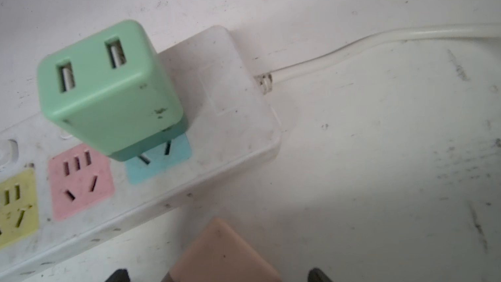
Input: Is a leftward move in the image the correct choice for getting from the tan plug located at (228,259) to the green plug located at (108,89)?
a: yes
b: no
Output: a
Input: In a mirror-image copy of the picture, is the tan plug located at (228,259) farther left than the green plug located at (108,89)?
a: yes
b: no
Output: a
